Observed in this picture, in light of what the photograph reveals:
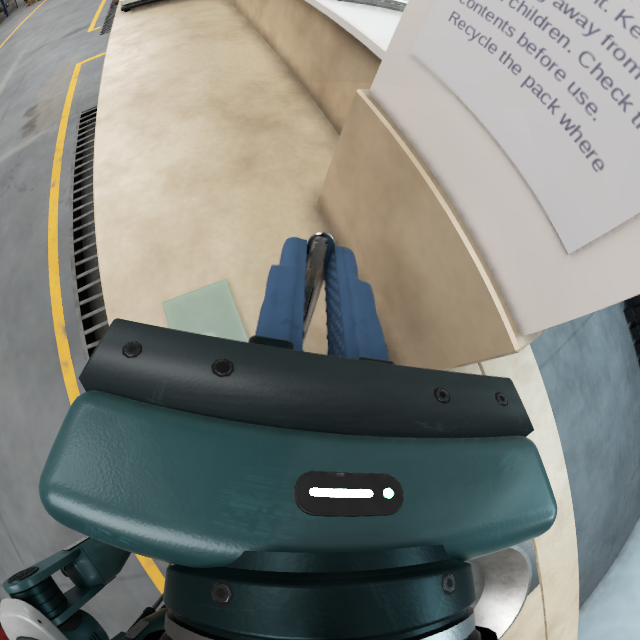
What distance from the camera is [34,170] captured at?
1.232 meters

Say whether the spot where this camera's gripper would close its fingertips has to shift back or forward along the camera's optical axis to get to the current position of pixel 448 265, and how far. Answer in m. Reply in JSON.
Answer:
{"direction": "forward", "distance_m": 0.091}

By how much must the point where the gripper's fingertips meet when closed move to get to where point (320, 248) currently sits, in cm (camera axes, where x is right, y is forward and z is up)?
(0.2, -1.0, 0.3)

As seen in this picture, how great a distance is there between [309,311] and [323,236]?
46 mm

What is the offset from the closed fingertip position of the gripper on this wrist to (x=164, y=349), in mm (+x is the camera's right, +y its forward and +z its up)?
(-31, -91, -37)

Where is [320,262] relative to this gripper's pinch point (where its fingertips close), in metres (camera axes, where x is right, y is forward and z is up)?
(0.002, -0.004, -0.002)

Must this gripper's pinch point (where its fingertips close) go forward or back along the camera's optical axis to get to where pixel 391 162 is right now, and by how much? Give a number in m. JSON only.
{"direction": "forward", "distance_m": 0.104}

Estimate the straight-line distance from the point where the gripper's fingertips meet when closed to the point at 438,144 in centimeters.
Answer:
15.8

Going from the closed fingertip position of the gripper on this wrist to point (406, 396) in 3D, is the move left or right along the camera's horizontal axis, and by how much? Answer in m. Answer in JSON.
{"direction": "right", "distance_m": 0.021}

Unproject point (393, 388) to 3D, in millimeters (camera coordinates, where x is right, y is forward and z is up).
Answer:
(17, 66, -15)

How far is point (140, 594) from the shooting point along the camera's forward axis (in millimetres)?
827

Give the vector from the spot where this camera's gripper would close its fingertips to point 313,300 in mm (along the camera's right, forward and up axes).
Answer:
(-2, 12, -20)

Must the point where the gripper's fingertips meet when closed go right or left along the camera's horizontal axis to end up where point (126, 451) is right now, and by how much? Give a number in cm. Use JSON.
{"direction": "left", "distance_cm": 3.0}

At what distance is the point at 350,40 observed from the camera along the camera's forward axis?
0.337 meters

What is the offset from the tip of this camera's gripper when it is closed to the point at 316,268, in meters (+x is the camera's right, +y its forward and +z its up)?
(0.000, -0.001, -0.005)

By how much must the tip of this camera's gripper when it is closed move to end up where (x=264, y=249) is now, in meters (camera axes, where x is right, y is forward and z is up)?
(-0.074, 0.254, 0.066)

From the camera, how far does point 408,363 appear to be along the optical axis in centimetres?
36.2

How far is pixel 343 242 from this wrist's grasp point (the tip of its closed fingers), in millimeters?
273
